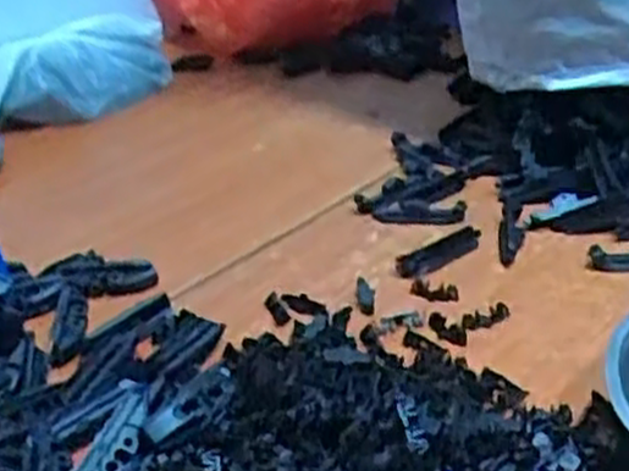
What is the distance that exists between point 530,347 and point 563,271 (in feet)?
0.344

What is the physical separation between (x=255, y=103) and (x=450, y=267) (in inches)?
17.07

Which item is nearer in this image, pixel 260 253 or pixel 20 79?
pixel 260 253

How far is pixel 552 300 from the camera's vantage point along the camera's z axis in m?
0.669

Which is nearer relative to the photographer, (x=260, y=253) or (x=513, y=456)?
(x=513, y=456)

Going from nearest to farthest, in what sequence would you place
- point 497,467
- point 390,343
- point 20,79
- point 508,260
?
point 497,467
point 390,343
point 508,260
point 20,79

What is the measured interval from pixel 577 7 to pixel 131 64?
0.570 meters

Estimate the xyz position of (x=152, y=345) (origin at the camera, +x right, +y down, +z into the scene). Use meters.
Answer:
(-0.110, 0.075, 0.681)

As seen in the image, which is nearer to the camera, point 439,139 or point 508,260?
point 508,260

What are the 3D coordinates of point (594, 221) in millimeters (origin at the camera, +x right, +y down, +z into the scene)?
(218, -11, 751)

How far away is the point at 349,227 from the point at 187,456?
31.6cm

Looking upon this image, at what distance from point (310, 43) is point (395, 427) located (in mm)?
796

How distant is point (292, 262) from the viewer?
773 millimetres

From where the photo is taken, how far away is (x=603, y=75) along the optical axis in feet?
2.524

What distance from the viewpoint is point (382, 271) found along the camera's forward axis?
73.3 centimetres

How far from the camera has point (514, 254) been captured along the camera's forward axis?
2.407ft

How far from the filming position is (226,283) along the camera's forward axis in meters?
0.773

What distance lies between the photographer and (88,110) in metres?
1.117

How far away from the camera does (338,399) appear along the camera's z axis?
545mm

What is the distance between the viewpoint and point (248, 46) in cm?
128.2

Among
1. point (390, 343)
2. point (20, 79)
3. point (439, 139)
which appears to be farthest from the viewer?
point (20, 79)

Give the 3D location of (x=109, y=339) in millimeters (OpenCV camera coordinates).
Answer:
(-139, 72, 688)

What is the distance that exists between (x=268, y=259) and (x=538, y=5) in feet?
0.954
